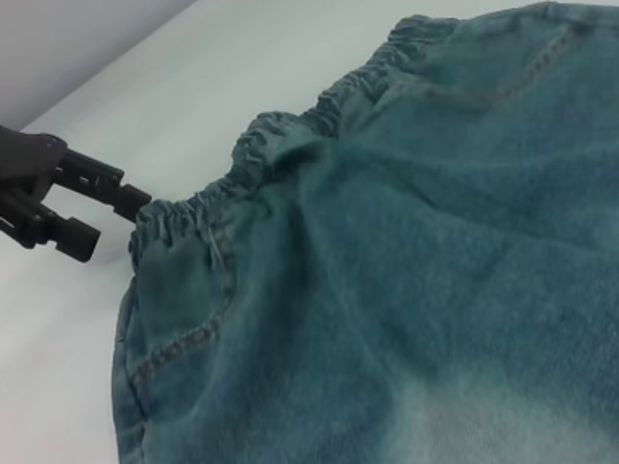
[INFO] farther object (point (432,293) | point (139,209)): Point (139,209)
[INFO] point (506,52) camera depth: 0.558 m
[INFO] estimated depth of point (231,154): 0.605 m
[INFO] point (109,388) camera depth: 0.513 m
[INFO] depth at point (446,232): 0.461 m
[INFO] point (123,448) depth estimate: 0.458 m
